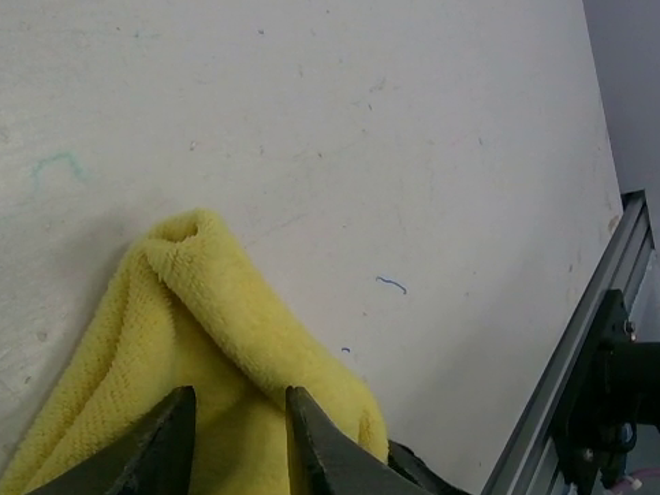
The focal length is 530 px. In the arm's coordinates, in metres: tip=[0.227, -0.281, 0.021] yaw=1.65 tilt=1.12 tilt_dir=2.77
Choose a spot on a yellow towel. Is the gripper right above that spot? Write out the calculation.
Yellow towel: pixel (189, 316)
Spot straight below the gripper: (220, 394)
Error right in the picture ≈ -0.015 m
Error up in the picture ≈ 0.021 m
Picture right, in the arm's axes = (cos(yaw), sin(yaw)) = (cos(1.65), sin(1.65)) = (-0.079, 0.997)
Picture up, in the arm's axes = (-sin(yaw), cos(yaw)) = (-0.997, -0.079)
Move = error right × picture right + error up × picture up = -0.015 × (-0.079, 0.997) + 0.021 × (-0.997, -0.079) = (-0.020, -0.017) m
Target = tip + move = (0.227, -0.281) + (-0.020, -0.017) = (0.207, -0.298) m
Distance to move = √((-0.020)² + (-0.017)²) = 0.026 m
Lined up (within 0.02 m)? 0.026 ≥ 0.02, so no
